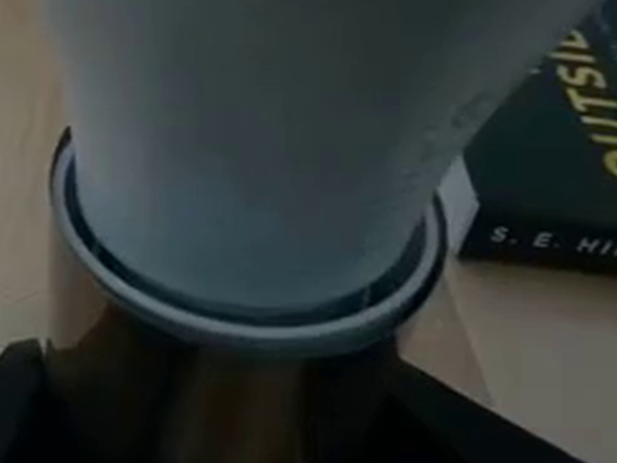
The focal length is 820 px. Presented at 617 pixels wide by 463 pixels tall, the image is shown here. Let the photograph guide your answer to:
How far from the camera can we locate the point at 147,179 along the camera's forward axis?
2.65 inches

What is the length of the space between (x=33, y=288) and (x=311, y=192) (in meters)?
0.114

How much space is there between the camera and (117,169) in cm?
6.8

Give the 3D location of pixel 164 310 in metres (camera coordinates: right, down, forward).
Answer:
(-0.013, 0.007, 0.074)

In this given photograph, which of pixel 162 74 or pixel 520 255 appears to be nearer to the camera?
pixel 162 74

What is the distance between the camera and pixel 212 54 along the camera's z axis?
0.056 meters

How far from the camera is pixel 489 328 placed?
0.188 metres

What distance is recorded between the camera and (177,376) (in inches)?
3.05

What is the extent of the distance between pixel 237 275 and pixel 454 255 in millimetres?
137

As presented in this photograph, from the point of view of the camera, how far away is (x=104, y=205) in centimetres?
7.2

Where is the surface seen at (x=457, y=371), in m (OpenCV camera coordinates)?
(0.029, 0.029, 0.177)

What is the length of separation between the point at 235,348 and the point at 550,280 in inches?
5.70

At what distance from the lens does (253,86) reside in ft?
0.191

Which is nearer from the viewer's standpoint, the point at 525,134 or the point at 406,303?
the point at 406,303

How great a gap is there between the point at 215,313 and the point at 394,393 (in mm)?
27

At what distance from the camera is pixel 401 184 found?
0.233 feet

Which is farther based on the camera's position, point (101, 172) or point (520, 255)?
point (520, 255)

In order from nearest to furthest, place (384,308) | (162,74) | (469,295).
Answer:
1. (162,74)
2. (384,308)
3. (469,295)

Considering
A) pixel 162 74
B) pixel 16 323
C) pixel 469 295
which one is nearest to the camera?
pixel 162 74

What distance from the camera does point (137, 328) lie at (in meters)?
0.075

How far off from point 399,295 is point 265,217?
20 millimetres

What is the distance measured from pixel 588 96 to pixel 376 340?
180 millimetres

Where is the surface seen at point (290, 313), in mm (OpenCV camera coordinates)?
(-2, 8, 78)
